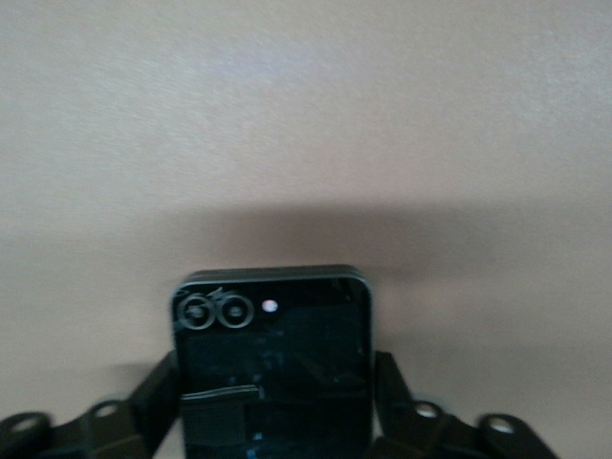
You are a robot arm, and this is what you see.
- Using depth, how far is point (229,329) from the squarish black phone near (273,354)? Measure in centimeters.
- 1.8cm
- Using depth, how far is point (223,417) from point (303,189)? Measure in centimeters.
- 8.8cm
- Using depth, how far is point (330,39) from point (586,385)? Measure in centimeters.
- 17.3cm
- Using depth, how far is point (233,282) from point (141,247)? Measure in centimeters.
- 4.0cm
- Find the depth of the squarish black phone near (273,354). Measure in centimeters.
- 13.2cm
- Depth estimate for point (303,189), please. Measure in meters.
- 0.137m
